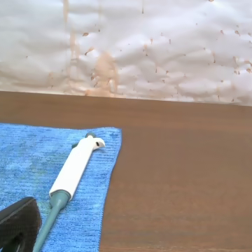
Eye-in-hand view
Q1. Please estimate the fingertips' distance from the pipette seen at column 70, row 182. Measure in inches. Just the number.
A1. 9.4

